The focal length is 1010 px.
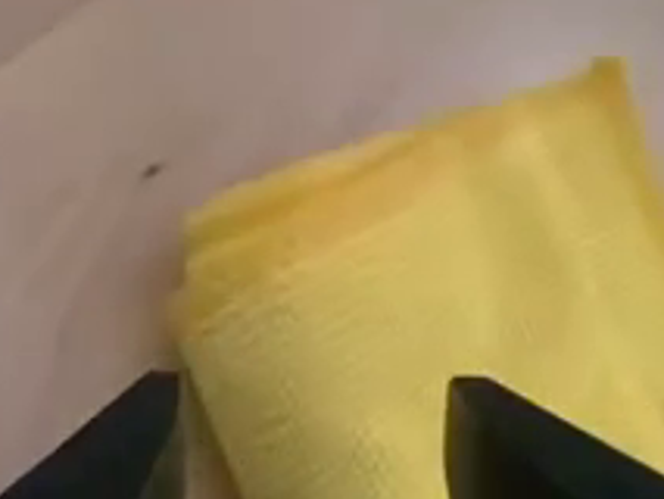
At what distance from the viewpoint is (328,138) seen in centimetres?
18.0

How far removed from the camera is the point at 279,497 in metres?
0.135

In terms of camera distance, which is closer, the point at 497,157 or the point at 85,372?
the point at 85,372

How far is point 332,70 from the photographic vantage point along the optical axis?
0.188 metres

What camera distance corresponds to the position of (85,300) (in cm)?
14.1

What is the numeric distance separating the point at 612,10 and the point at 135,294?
0.500ft

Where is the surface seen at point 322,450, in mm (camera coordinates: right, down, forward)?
(-2, 27, 136)

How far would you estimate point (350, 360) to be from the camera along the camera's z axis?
0.471 feet

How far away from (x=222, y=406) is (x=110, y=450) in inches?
2.04

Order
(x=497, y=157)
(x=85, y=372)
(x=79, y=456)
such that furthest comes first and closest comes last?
(x=497, y=157) > (x=85, y=372) > (x=79, y=456)

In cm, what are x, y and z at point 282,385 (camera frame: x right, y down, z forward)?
(-0.7, 1.8, 13.7)

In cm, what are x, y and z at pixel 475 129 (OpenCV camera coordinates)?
(2.4, -2.1, 17.9)

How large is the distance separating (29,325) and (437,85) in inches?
3.96

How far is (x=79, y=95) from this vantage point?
0.509 ft

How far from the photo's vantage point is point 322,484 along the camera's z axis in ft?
0.443

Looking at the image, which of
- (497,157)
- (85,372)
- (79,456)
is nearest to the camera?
(79,456)

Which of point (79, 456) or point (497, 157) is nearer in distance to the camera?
point (79, 456)

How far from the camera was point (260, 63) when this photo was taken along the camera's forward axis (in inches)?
7.04

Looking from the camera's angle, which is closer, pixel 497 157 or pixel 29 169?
pixel 29 169

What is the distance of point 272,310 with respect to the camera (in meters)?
0.140

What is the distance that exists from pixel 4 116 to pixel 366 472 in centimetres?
7.3

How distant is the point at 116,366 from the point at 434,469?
46 millimetres
